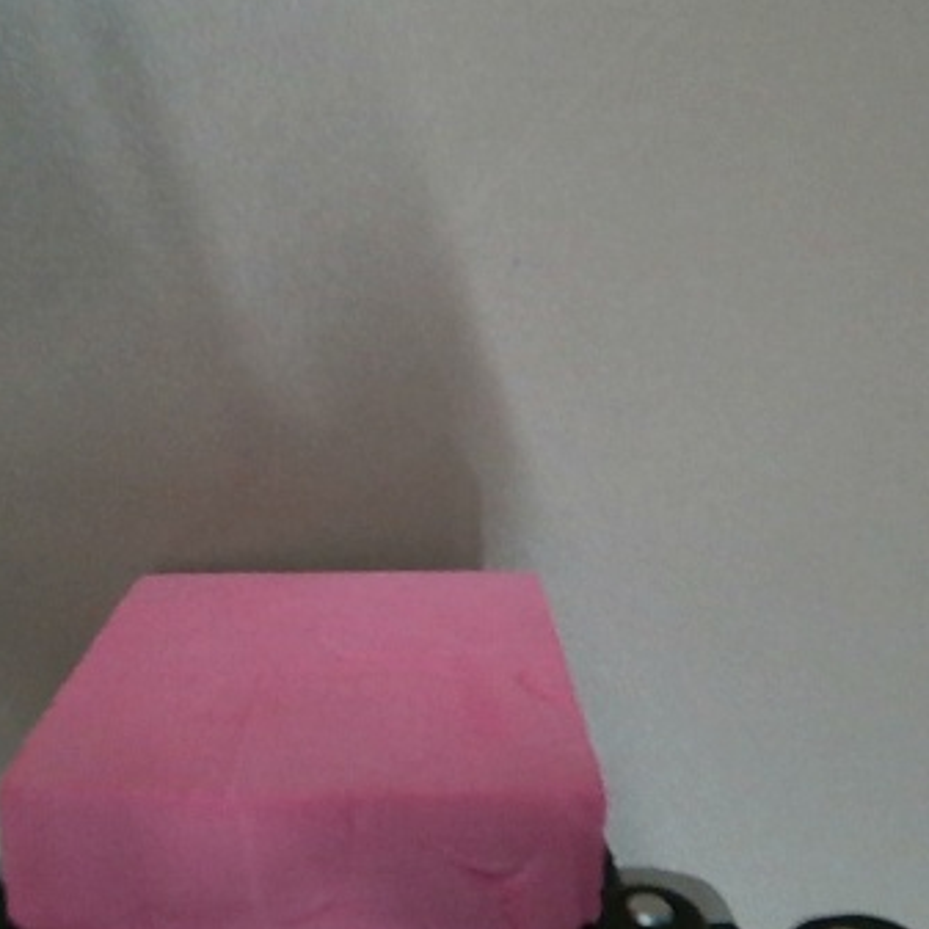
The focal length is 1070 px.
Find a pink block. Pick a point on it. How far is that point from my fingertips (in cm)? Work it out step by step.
Where the fingertips would meet: at (330, 845), depth ~ 16.4 cm
Pink block: at (299, 809), depth ~ 10.4 cm
Ahead = object depth - fingertip depth = 10.4 - 16.4 = -6.0 cm
Right of the fingertips ~ 0.1 cm
Down from the fingertips ~ -2.7 cm
Distance = sqrt(ahead**2 + right**2 + down**2) = sqrt((-6.0)**2 + 0.1**2 + (-2.7)**2) = 6.6 cm
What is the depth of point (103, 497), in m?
0.16
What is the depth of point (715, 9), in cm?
16.0
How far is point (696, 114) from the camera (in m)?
0.16
